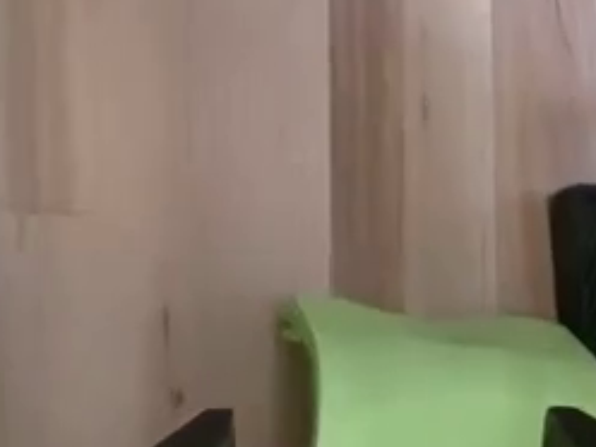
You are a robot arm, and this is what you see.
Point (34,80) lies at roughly 5 inches from the camera.
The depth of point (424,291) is 6 inches.
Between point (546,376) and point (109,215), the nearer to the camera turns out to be point (109,215).
